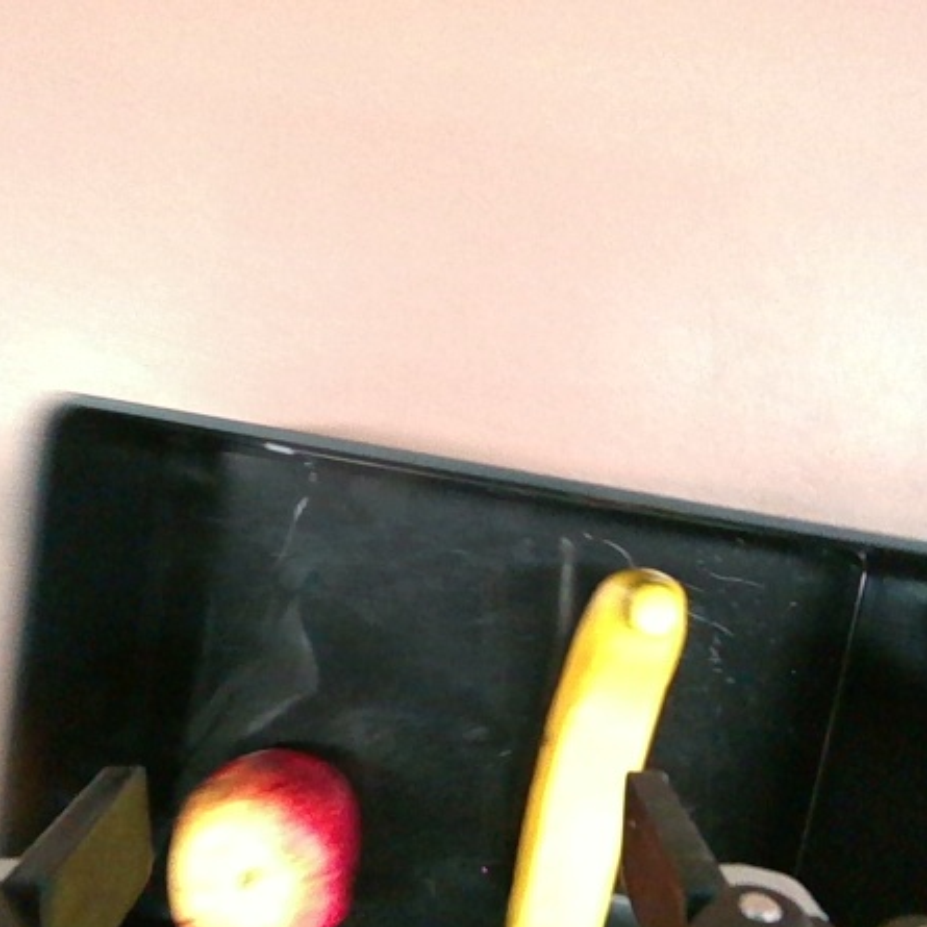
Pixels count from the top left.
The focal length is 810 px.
- Camera-to-banana at column 625, row 646 range? I need it in cm. Round it.
- 29 centimeters.
- Straight-line distance, gripper fingertips to the apple at column 265, row 842? I need it in cm. Round it.
- 15 centimeters.
- How far must the end effector travel sideways and vertically to aim directly at the banana at column 625, row 646? I need it in cm. Round it.
- 8 centimeters right; 0 centimeters up.
